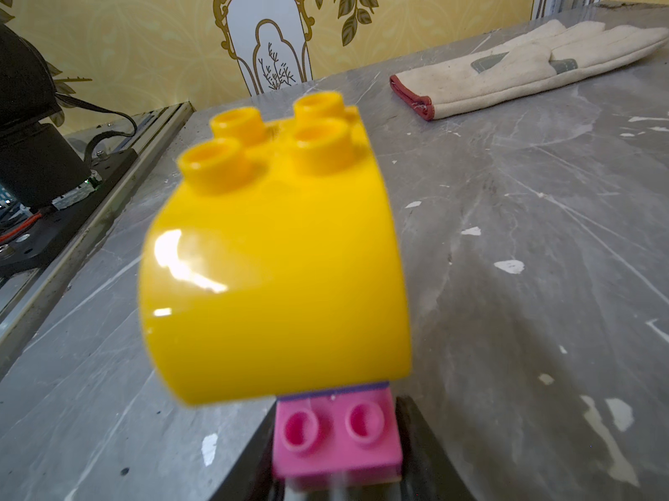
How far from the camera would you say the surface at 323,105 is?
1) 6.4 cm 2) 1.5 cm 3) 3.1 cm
1)
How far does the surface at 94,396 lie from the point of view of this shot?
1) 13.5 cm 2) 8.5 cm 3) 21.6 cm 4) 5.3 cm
1)
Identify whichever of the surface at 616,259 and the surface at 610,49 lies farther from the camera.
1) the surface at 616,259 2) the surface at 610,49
2)
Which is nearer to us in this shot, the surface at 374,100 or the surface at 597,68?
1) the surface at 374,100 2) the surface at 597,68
2)
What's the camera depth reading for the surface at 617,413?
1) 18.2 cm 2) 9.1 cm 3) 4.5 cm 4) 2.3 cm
2)
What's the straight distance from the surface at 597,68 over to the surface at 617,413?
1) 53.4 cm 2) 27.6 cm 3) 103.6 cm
2)
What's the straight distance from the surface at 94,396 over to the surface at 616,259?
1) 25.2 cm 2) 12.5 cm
1)
